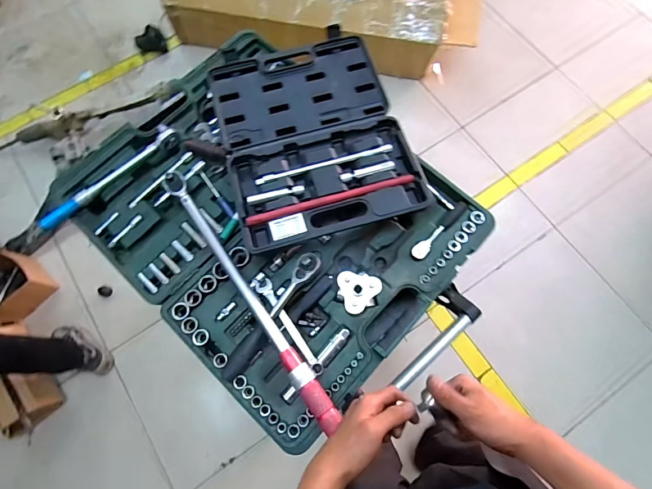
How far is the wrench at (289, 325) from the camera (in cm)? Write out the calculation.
Edge pixels: (255, 278), (322, 369)
Actual span across the line of sight ≈ 19.2 cm
Apparent span = √((322 − 255)² + (369 − 278)²) = 113 px
Focal length ≈ 370 px
Distance = focal length × actual span / apparent span = 370 × 19.2 / 113 = 62.9 cm
